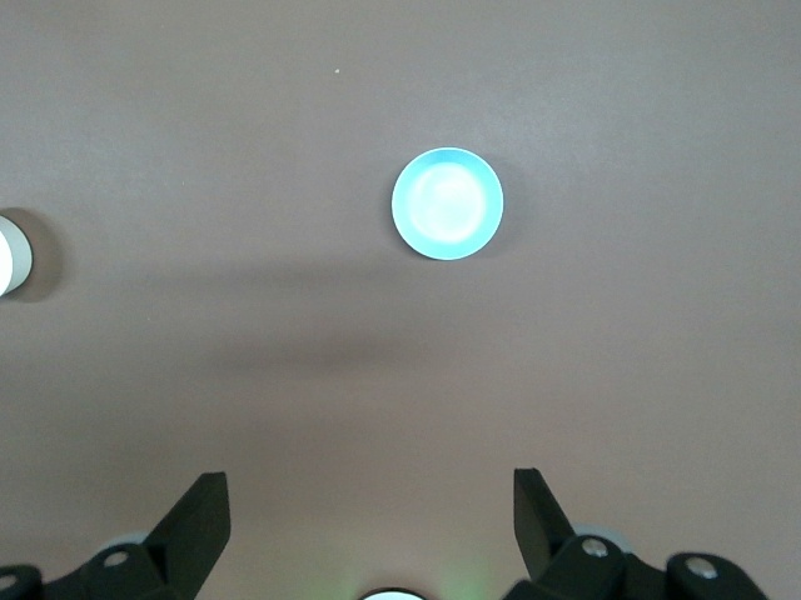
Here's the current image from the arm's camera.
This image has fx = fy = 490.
Along the gripper's pointing direction, how far is the fingertip plane from the light blue bowl located at (448, 194)? Answer in a sentence.
Answer: Moving straight along its axis, the tool tip reaches the level of the light blue bowl located at (448, 194) after 16.1 inches.
In end-effector terms, how much left/right and up/down until the tool tip points at the light blue bowl located at (448, 194)? Answer in a sentence.
Answer: To line the gripper up with the light blue bowl located at (448, 194), it should move 2.6 inches to the right and 5.4 inches up.
